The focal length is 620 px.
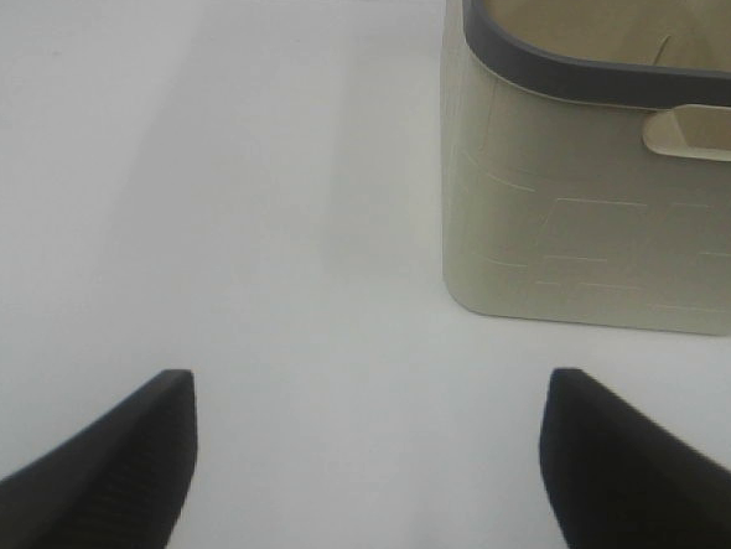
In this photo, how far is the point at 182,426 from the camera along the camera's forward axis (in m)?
0.112

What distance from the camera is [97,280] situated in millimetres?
420

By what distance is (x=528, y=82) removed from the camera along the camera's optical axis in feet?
0.874

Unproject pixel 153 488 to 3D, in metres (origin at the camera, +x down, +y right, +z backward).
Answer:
(0.033, -0.033, -0.099)

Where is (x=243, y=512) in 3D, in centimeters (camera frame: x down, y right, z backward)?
(12.5, -6.4, -33.3)

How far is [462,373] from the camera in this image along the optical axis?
15.32 inches

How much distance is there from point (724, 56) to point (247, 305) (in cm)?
40.5

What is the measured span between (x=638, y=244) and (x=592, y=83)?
0.117 metres

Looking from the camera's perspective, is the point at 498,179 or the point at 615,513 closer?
the point at 615,513

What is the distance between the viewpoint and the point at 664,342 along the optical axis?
0.410 m

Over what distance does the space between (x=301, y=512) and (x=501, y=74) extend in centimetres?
24.2

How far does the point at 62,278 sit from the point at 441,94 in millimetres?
340

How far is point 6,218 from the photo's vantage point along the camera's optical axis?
17.70 inches

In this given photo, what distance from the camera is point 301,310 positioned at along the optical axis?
0.413m

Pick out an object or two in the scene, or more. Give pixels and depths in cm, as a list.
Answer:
- beige bin (605, 187): 30.6 cm

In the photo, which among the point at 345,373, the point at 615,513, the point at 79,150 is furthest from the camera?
the point at 79,150

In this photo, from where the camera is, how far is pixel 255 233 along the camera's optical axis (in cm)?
45.3

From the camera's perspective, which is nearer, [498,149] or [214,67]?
[498,149]
